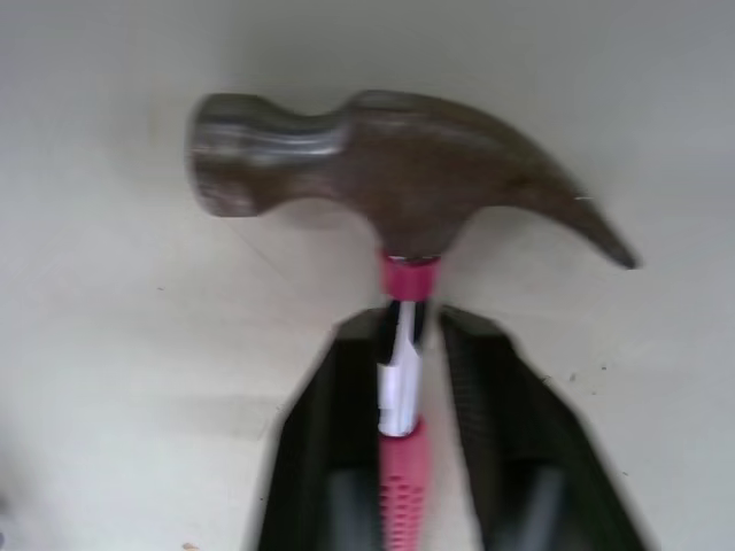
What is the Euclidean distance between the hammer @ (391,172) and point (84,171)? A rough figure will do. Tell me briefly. They're about 6 centimeters apart.
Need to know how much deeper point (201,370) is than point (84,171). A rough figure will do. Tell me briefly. That's about 3 centimeters.
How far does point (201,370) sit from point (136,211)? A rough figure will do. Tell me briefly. Close to 5 centimeters.
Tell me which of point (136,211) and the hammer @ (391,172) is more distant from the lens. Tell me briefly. Probably point (136,211).
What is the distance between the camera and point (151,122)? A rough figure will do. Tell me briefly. Point (151,122) sits about 8 centimeters away.
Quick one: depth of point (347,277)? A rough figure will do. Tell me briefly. Somewhere near 10 centimeters.
